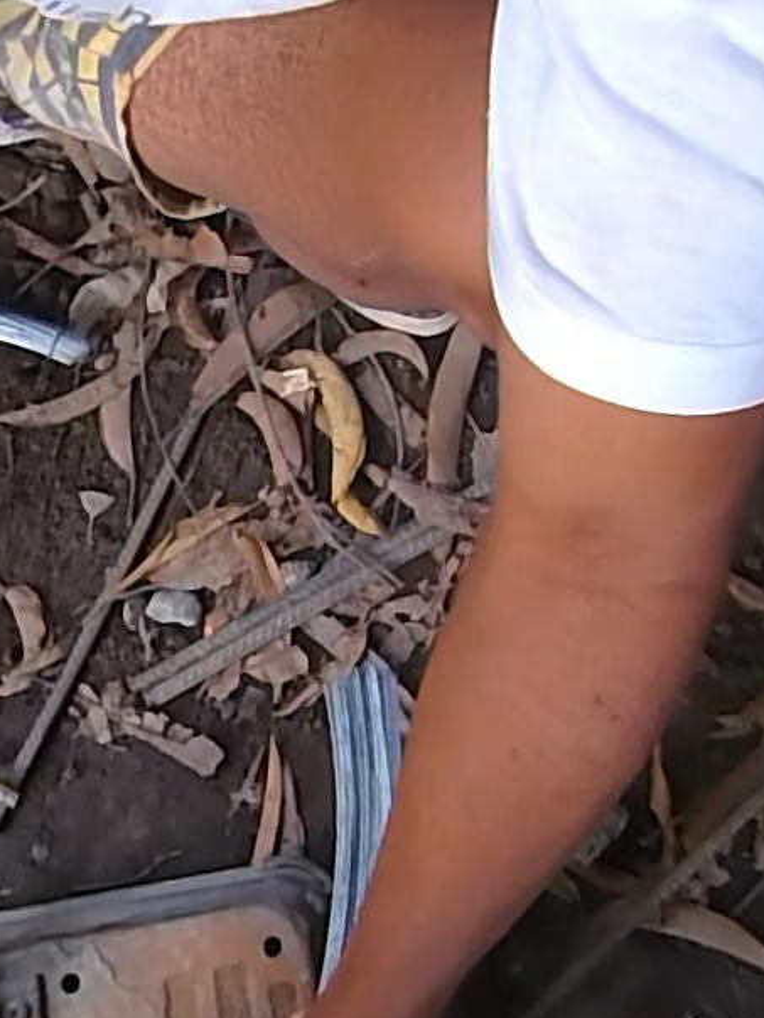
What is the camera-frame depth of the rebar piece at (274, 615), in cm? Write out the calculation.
Opposite edges: (139, 697), (430, 526)
Physical size across the view ~ 21.8 cm
Size in pixels = sqrt((430 - 139)**2 + (697 - 526)**2) = 338 px
Focal length ~ 950 px
Distance from the camera = focal length * physical size / size in pixels = 950 * 21.8 / 338 = 61.3 cm
